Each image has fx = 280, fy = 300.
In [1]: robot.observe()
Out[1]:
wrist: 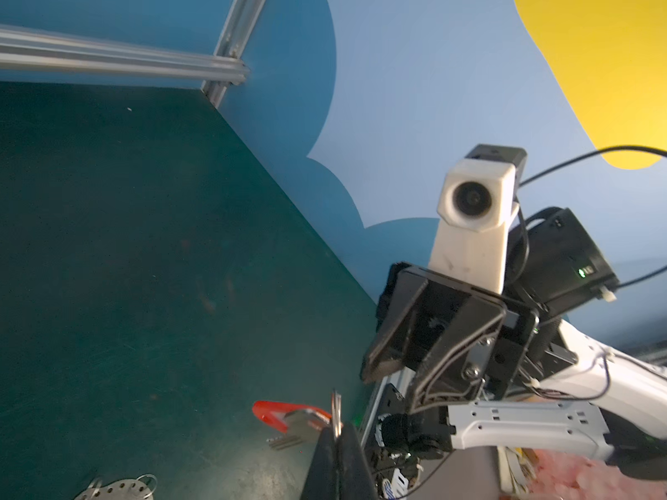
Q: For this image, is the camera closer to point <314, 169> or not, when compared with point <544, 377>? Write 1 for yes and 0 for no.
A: 0
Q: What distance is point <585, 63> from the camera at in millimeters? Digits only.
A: 451
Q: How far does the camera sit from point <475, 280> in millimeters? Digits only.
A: 180
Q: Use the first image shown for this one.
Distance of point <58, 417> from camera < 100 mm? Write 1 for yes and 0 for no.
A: 0
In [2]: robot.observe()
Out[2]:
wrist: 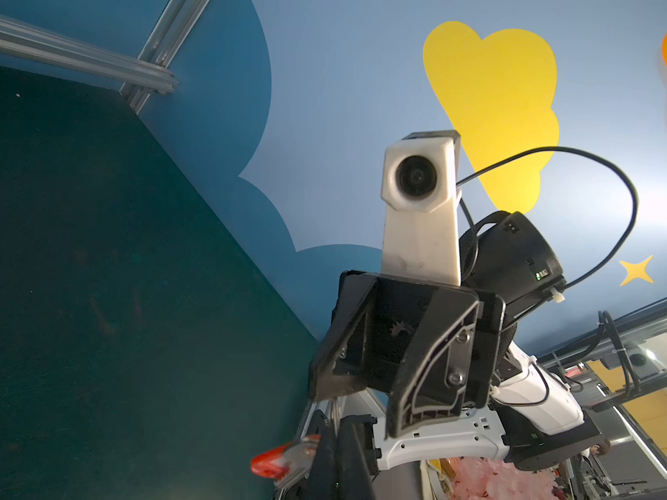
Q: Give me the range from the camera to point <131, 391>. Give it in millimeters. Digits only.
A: 337
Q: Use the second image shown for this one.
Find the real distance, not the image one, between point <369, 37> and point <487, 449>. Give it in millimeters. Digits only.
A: 661
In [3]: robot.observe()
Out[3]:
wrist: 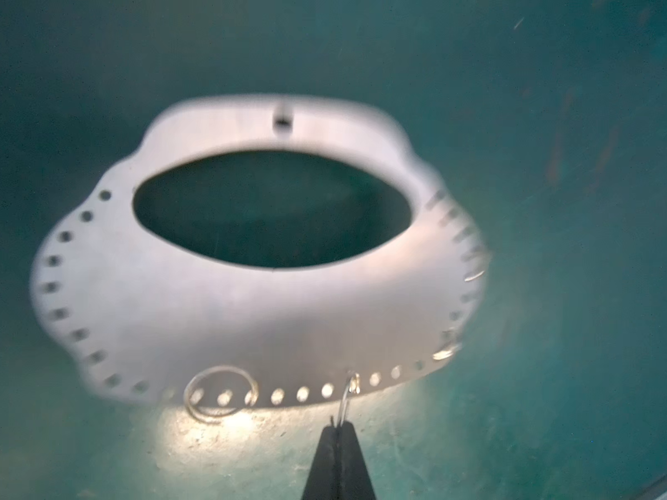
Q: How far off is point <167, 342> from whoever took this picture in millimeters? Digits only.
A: 121
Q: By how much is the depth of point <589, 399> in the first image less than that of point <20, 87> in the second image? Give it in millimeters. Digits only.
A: 174
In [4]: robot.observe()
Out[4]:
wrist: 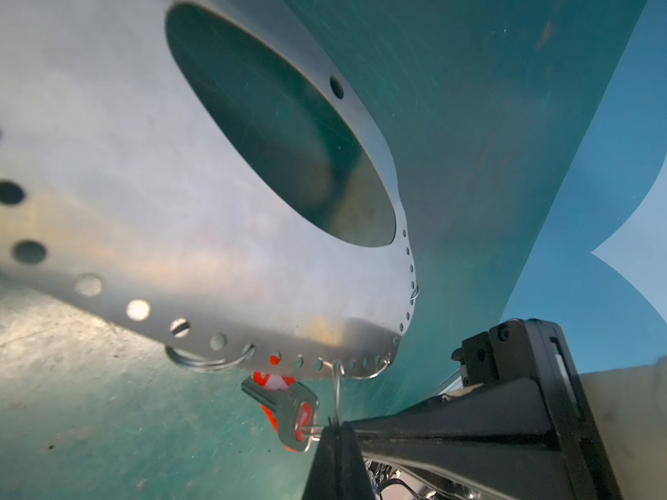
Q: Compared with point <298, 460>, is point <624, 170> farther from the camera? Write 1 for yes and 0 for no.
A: 1
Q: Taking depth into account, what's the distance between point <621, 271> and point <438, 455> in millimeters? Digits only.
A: 564
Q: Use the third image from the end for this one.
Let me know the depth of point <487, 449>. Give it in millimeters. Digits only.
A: 377
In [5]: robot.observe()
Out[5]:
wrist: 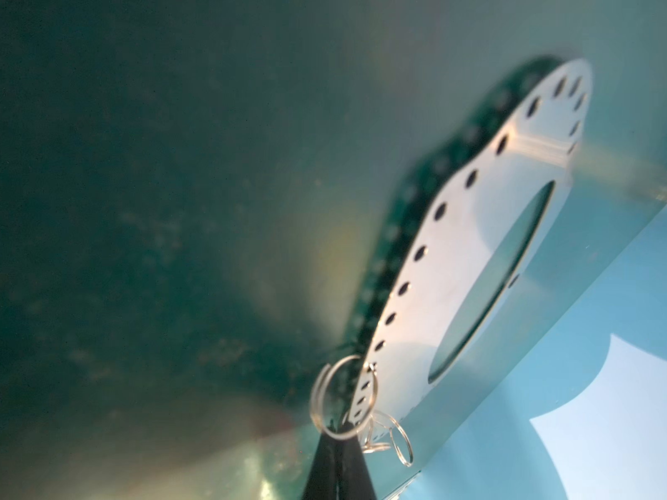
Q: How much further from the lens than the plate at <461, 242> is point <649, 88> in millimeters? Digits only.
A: 30
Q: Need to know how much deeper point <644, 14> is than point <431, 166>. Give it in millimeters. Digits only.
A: 20
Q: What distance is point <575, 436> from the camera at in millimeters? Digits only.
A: 471
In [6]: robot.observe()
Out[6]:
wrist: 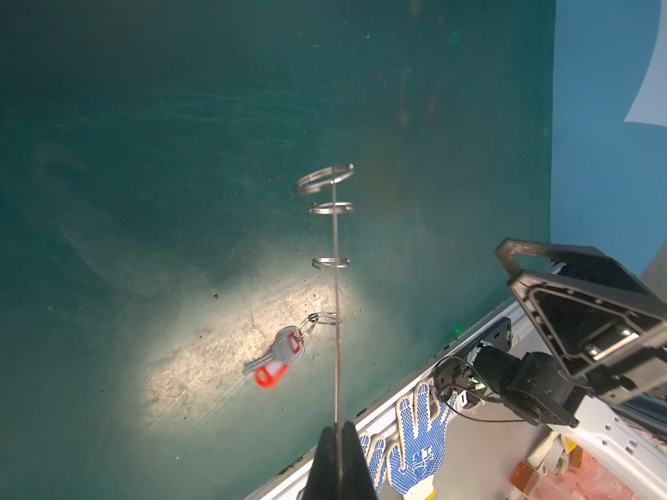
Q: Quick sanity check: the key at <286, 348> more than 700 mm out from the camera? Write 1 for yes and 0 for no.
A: 0
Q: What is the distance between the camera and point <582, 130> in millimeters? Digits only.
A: 493
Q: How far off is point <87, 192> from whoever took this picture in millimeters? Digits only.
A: 212
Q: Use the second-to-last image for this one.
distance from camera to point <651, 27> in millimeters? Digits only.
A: 85
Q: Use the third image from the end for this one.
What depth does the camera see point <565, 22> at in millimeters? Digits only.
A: 257
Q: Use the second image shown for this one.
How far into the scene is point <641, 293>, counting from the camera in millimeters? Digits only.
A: 571
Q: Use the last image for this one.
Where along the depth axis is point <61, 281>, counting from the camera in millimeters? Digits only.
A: 209
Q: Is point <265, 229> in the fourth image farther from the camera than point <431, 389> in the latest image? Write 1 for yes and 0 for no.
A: 0
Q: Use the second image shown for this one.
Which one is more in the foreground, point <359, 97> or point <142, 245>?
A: point <142, 245>
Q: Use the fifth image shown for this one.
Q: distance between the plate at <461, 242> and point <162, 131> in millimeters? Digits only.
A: 77
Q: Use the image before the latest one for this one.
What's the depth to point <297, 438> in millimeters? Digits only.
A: 89
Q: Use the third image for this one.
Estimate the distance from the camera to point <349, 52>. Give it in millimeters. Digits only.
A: 141
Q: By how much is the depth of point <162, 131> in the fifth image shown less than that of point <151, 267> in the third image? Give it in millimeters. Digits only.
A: 90
